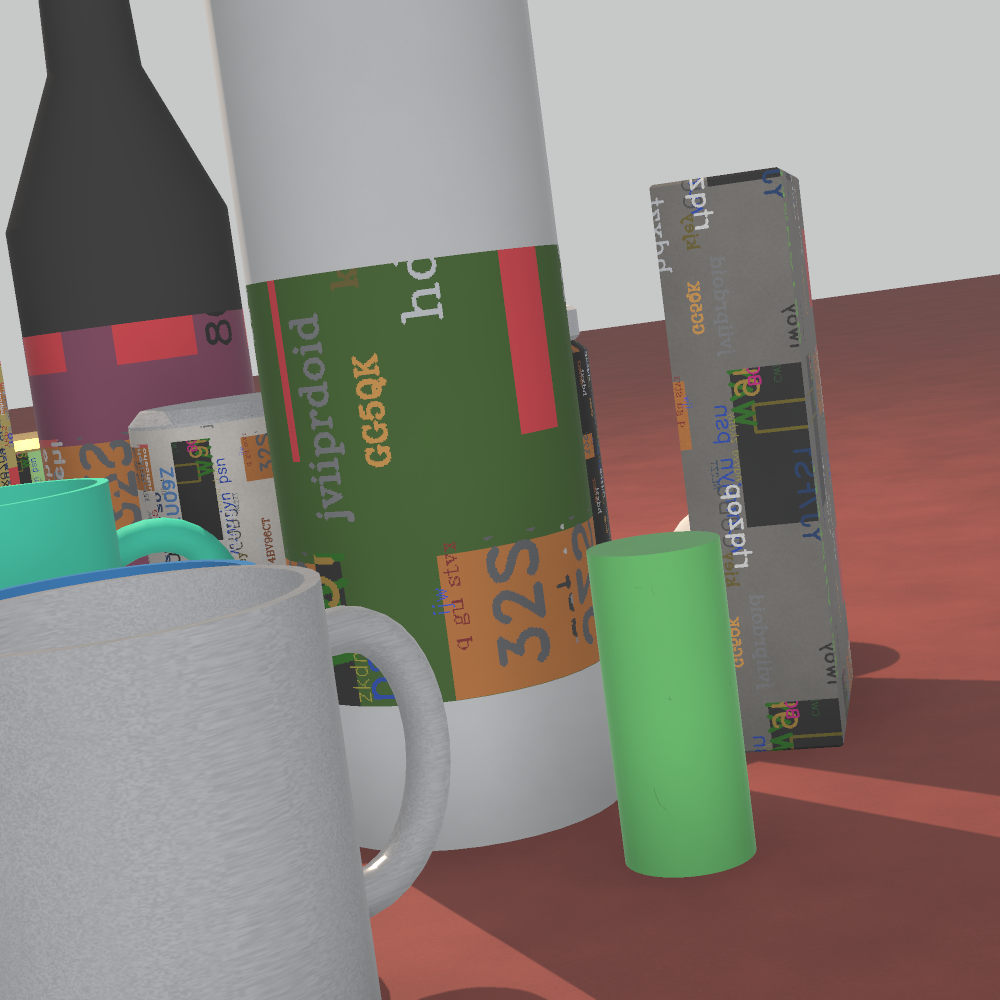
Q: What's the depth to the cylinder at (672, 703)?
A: 41.8 cm.
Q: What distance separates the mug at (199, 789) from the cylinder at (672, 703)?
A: 15.0 cm.
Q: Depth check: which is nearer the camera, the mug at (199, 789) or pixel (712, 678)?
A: The mug at (199, 789).
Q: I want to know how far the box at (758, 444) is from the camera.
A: 50.8 cm.
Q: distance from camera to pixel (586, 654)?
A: 48.1 cm.
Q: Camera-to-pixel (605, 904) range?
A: 41.2 cm.
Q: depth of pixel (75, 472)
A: 58.8 cm.
